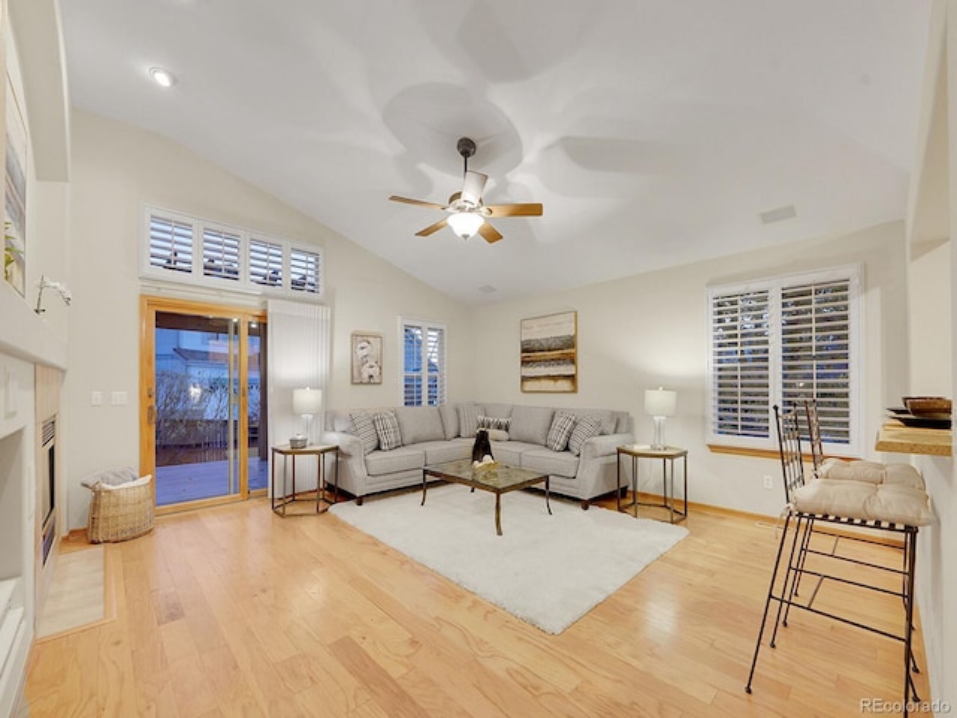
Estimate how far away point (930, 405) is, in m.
1.627
